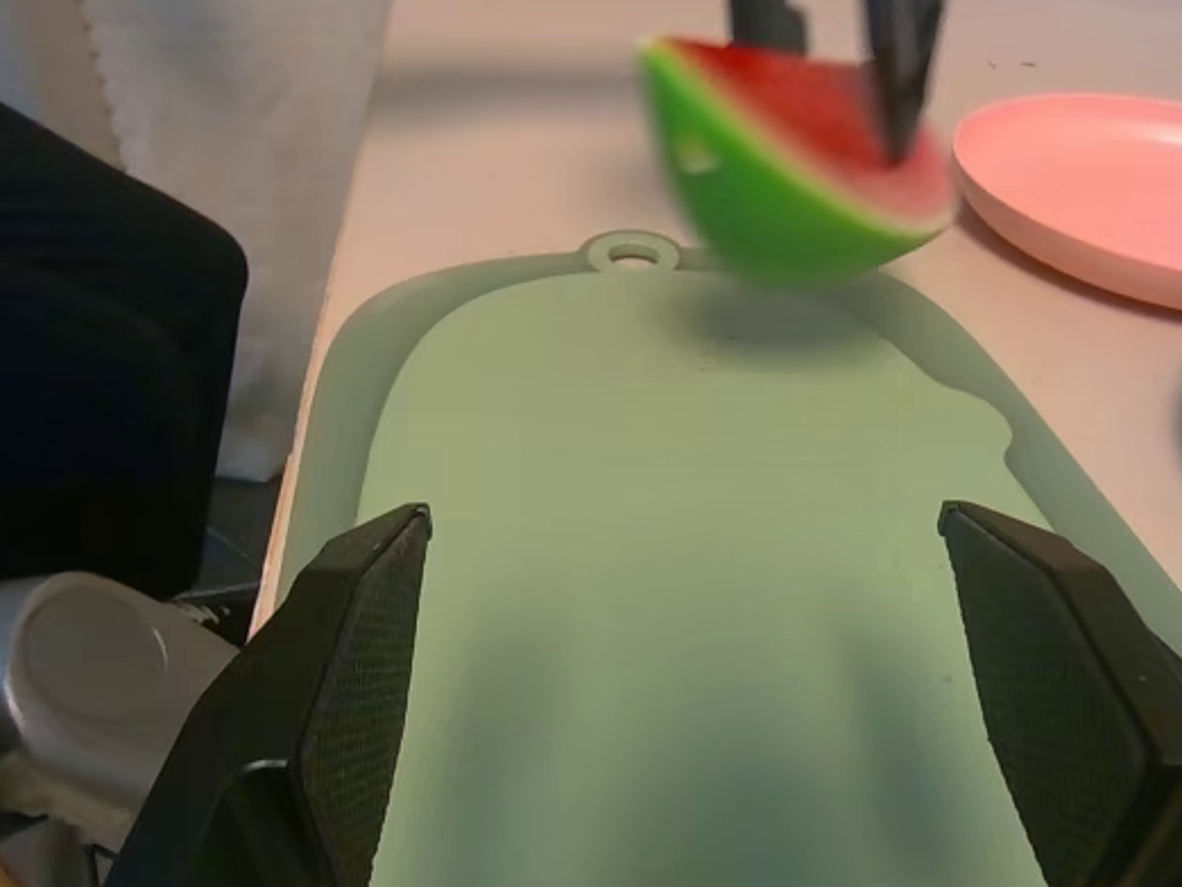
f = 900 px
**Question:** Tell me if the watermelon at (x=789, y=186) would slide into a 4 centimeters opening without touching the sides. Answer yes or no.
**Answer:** No.

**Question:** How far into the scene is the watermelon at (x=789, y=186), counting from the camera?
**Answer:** 220 millimeters.

